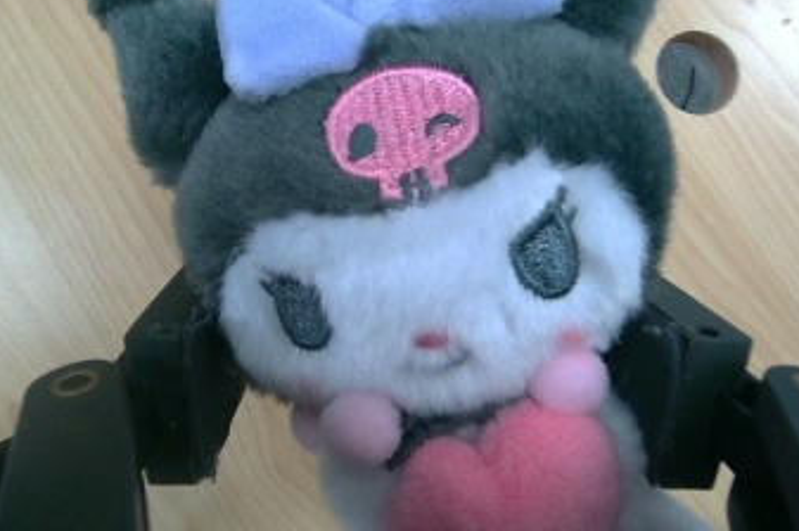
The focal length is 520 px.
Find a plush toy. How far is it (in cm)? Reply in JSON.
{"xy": [399, 133], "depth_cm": 6.3}
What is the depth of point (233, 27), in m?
0.064
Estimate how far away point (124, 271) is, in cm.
27.2
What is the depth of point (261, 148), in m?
0.066
